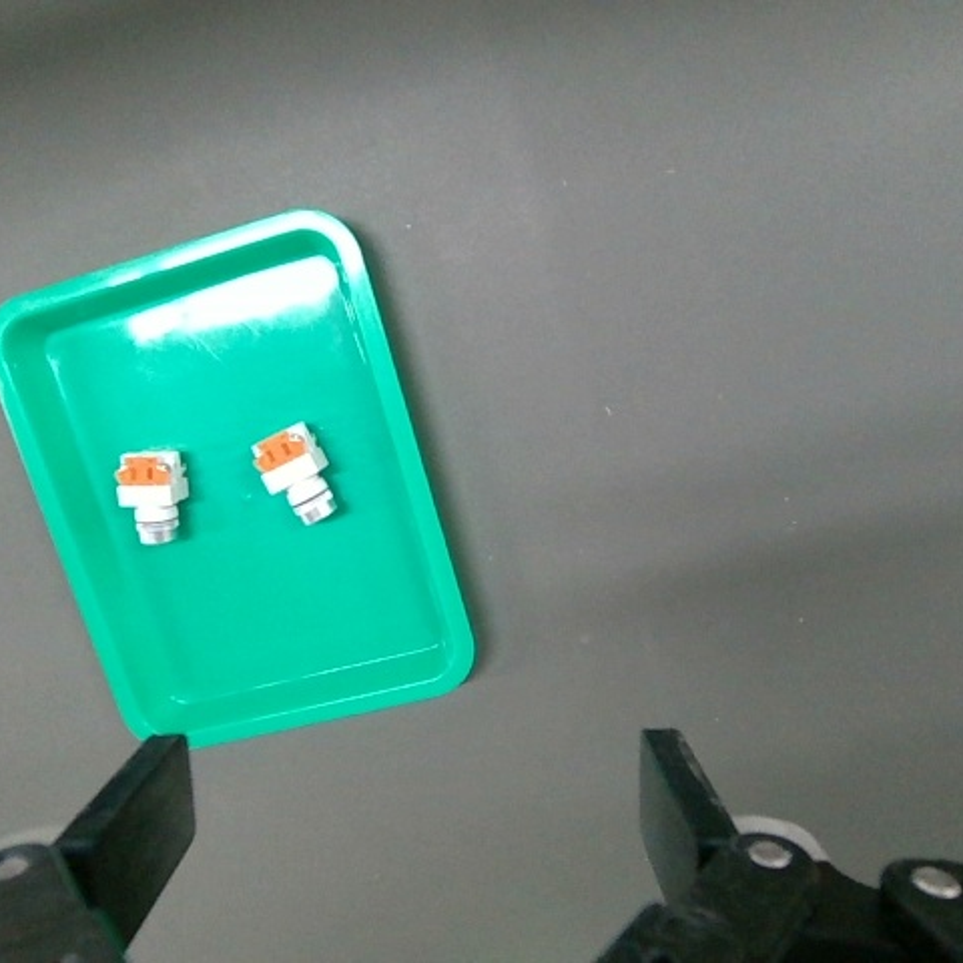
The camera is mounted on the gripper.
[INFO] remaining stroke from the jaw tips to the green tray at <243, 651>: 40 cm
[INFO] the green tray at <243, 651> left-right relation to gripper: left
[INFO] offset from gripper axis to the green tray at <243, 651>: 16 cm left; 9 cm down
